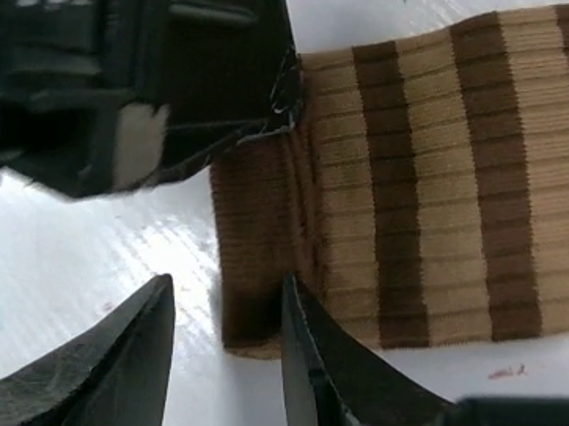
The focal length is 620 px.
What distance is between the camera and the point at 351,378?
87mm

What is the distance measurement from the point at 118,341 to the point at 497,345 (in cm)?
9.7

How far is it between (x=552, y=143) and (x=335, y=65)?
2.24 inches

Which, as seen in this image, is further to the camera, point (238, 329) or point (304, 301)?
point (238, 329)

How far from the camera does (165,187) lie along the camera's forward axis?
0.568 ft

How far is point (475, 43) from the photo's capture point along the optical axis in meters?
0.156

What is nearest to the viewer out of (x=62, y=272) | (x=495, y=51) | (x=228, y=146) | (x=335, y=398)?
(x=335, y=398)

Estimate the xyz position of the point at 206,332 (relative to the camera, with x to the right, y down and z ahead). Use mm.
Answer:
(-21, 33, 168)

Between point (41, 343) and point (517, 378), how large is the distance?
131mm

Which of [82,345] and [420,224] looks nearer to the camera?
[82,345]

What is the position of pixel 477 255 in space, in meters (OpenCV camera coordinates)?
(0.047, 0.010, 0.154)

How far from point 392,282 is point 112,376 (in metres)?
0.087

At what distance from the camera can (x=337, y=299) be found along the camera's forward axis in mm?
160

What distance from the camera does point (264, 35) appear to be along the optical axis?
122 millimetres

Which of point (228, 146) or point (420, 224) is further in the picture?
point (420, 224)

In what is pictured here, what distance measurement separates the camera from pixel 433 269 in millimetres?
155

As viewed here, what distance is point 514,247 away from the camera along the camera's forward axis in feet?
0.500

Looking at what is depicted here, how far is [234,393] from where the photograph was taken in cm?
16.6

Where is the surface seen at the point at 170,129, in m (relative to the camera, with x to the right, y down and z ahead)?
(-0.019, -0.014, 0.101)

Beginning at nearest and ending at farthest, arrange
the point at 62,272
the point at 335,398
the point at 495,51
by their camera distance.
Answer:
the point at 335,398 < the point at 495,51 < the point at 62,272

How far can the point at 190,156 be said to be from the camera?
103 millimetres

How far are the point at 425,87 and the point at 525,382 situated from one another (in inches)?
3.03

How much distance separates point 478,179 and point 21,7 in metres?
0.124
